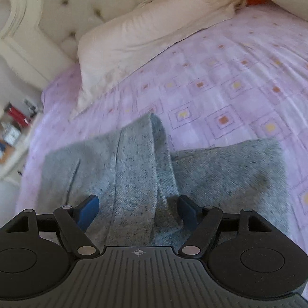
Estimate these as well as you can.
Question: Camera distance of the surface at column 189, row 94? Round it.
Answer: about 0.25 metres

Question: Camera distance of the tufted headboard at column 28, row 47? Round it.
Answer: about 0.60 metres

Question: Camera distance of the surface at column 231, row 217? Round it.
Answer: about 0.08 metres

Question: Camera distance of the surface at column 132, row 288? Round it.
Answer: about 0.04 metres

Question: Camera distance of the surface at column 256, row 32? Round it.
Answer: about 0.25 metres

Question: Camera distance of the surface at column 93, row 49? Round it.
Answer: about 0.40 metres

